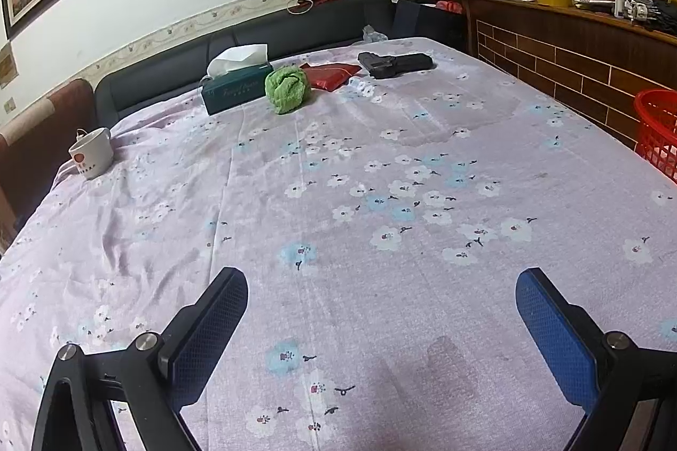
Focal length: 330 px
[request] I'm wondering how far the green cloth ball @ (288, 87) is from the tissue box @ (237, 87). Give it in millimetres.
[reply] 145
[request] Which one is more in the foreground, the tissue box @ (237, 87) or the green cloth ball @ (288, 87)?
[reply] green cloth ball
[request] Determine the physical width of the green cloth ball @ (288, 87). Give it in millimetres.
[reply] 67
